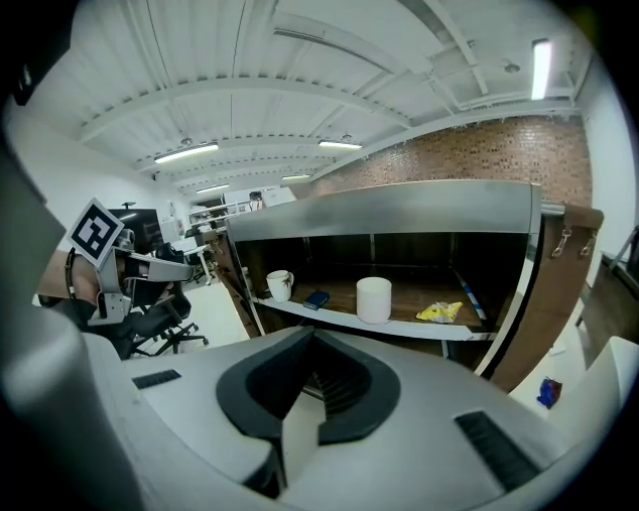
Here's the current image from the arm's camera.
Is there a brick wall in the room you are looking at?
Yes, there is a brick wall in the background.
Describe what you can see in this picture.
Your open gripper faces a grey-framed shelf holding a white mug, a white cylindrical object, a small dark blue item and a yellow packet, in a white-ceilinged room with a brick wall and an office chair.
If I'm looking through this camera, how far away is point 304,192?
Its depth is about 563.6 cm.
From where this photo was taken, how far away is the shelf at 407,327?
Its depth is about 31.6 cm.
